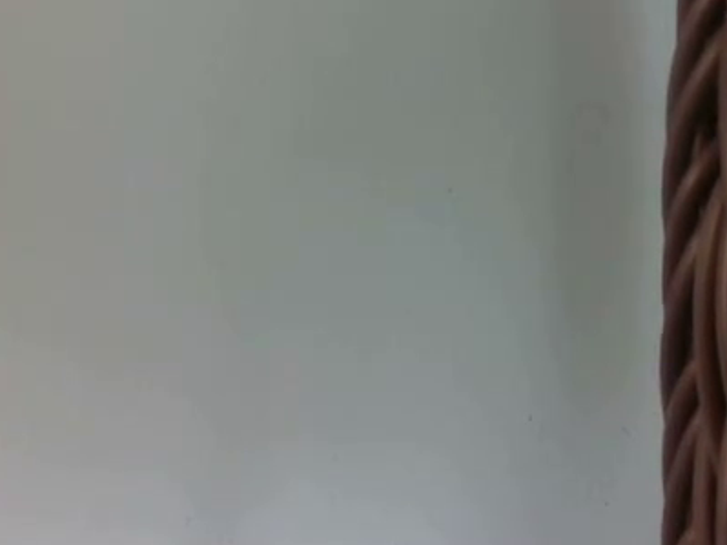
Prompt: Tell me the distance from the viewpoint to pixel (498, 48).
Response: 32.7 cm

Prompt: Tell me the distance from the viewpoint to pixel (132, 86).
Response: 28.7 cm

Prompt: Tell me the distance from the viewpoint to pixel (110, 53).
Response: 28.4 cm

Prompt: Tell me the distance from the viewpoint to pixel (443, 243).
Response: 32.6 cm

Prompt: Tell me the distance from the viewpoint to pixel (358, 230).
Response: 31.4 cm

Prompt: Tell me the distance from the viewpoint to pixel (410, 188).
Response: 32.0 cm

